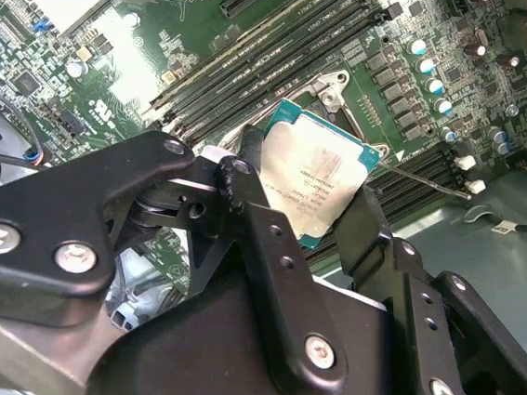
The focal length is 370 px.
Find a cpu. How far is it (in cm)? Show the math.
Pixel: (314, 167)
Edges: (263, 140), (348, 203)
Apparent size = √((348 − 263)² + (203 − 140)²) = 106 px
Real size ≈ 4.3 cm
Distance = focal length × real size ÷ apparent size = 370 × 4.3 ÷ 106 = 15.0 cm
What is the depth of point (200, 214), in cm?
10.8
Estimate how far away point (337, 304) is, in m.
0.086
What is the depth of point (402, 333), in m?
0.081
